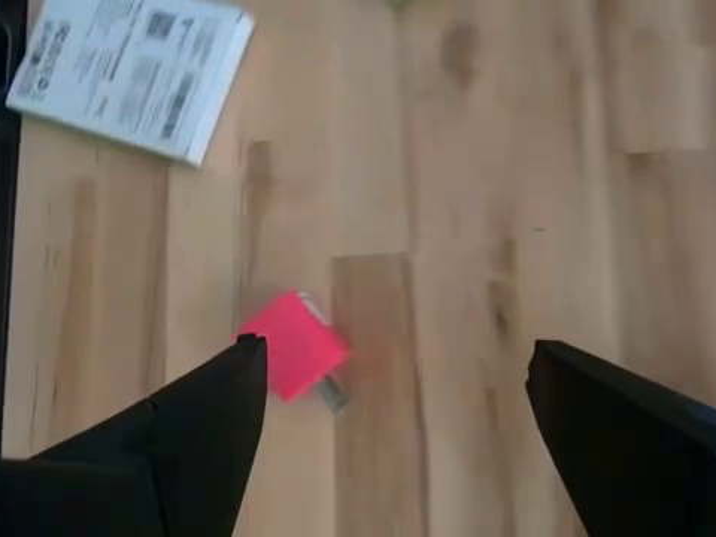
**The spot at (27, 161) closer than the spot at (537, 473)? (Y/N)**
N.

**What is the true 3D distance from the pink cube seen at (293, 346) to the spot at (487, 315) (cm)? Just the number.**
9.1

**between the pink cube seen at (293, 346) and the spot at (114, 134) which is further from camera**
spot at (114, 134)

**which is deeper the spot at (172, 391) or the spot at (666, 199)**
spot at (666, 199)

**i need the depth for the spot at (487, 315)
Answer in cm. Just the number.**
22.6

**Estimate depth: the spot at (492, 391). Answer in cm. Just the number.**
22.1

